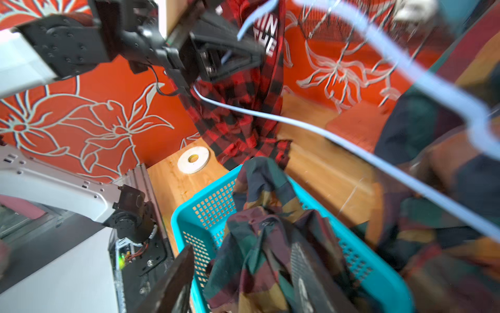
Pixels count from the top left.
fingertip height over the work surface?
roughly 32.5 centimetres
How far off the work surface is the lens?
roughly 42.5 centimetres
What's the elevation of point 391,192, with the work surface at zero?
roughly 9.0 centimetres
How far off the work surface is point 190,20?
roughly 40.7 centimetres
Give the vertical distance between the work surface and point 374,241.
roughly 4.2 centimetres
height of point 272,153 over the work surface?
roughly 3.4 centimetres
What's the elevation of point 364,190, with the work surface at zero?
roughly 0.0 centimetres
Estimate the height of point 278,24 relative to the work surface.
roughly 32.1 centimetres
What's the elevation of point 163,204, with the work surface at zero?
roughly 0.0 centimetres
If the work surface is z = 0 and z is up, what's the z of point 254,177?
roughly 14.6 centimetres
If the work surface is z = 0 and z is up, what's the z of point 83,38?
roughly 41.8 centimetres
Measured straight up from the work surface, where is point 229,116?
roughly 18.1 centimetres
